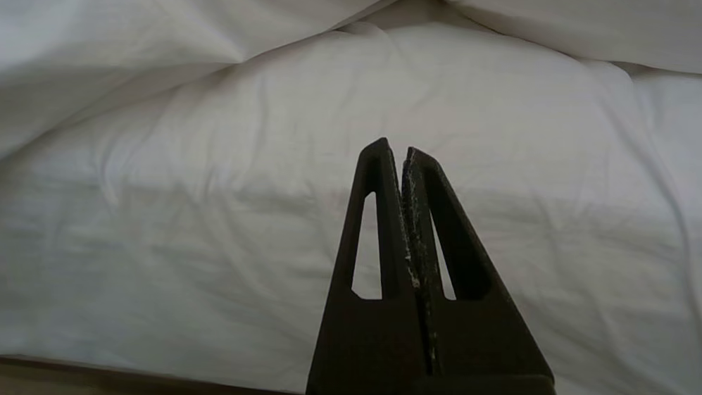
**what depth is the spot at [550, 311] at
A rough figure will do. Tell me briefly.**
270 millimeters or so.

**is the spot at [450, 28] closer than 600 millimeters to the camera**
Yes

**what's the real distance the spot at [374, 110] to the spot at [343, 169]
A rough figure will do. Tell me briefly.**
About 42 millimeters apart.

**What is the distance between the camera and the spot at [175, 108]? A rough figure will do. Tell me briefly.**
Depth: 293 millimeters.

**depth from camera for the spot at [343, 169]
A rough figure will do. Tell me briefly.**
259 millimeters.

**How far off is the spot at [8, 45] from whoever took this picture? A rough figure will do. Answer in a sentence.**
Its depth is about 230 millimeters.

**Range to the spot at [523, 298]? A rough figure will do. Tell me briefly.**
269 millimeters from the camera.

